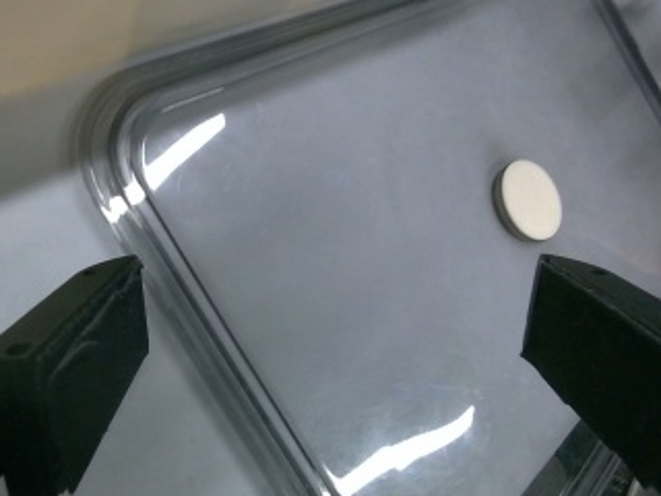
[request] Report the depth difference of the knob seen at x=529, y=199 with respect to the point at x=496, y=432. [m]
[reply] 0.029m
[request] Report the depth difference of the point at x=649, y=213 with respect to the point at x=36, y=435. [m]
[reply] 0.197m
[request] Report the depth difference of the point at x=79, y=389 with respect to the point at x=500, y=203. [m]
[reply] -0.127m
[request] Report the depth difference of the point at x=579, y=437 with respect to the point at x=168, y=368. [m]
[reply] 0.073m
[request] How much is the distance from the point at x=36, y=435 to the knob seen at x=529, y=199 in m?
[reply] 0.194m
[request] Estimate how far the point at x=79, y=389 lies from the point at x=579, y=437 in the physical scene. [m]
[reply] 0.195m
